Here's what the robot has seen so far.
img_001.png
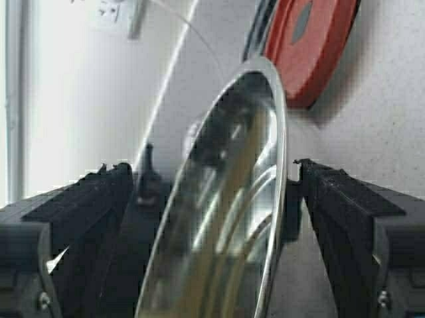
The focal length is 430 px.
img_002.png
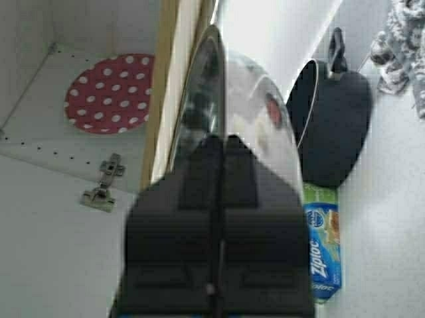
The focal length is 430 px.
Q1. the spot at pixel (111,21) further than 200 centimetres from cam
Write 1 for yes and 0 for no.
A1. 0

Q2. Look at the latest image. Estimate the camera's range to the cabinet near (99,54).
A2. 88.4 centimetres

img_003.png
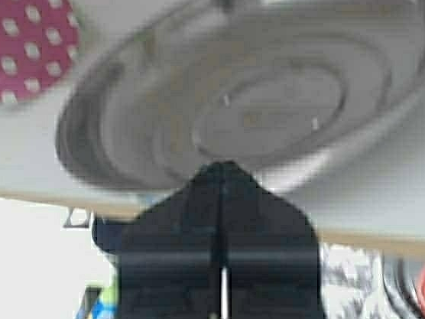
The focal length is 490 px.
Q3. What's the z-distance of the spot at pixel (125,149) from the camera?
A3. 35.7 centimetres

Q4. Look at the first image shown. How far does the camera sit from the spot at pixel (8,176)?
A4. 72.3 centimetres

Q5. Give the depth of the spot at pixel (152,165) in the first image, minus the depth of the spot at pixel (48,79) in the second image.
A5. -17.2 centimetres

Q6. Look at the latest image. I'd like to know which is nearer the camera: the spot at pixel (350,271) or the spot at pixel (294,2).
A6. The spot at pixel (294,2)

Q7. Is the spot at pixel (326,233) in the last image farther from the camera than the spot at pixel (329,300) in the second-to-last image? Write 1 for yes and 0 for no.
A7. 0

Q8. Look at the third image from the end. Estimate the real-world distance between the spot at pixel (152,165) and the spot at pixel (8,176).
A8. 26.7 centimetres

